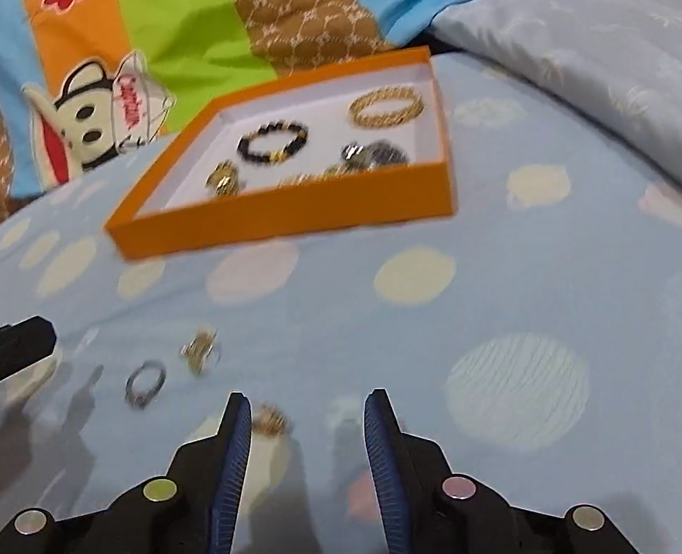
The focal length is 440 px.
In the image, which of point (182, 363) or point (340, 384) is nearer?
point (340, 384)

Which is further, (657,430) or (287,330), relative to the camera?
(287,330)

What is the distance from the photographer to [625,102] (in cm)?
19.8

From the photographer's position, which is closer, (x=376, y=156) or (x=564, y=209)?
(x=564, y=209)

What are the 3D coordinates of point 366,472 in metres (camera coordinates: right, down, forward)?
(0.009, 0.061, 0.128)

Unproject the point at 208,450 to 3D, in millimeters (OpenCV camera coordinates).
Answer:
(-29, 38, 88)

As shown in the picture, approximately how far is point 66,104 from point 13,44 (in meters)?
0.144

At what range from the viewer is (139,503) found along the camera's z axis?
0.217 ft

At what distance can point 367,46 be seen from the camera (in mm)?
431

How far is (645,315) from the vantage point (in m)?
0.138

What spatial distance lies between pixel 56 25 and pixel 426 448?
65.6 centimetres

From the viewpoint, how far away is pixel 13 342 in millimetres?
142

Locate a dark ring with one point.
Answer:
[145,381]

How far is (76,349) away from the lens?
0.703 ft

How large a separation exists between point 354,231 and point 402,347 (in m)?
0.078

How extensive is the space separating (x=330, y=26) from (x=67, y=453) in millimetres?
463

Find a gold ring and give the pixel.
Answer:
(200, 352)

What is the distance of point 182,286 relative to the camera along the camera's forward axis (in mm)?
225

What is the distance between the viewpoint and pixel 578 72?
23.4 centimetres
